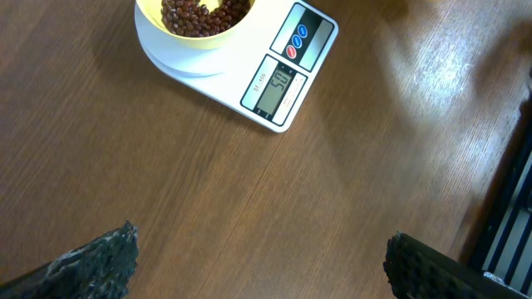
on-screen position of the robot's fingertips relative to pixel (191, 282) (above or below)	above
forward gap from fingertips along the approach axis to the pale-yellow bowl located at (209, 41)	21.2 cm
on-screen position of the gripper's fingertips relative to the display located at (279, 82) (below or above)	below
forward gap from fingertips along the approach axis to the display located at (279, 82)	24.1 cm
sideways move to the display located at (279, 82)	right 1.5 cm
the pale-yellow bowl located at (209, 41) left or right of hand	left
